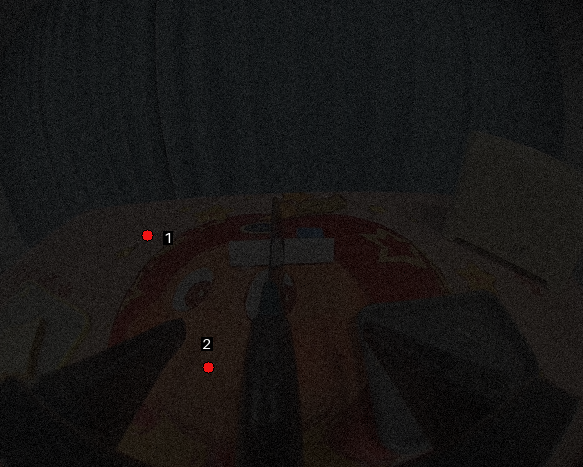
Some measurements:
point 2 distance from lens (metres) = 0.11
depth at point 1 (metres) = 0.27
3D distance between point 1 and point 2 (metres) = 0.26
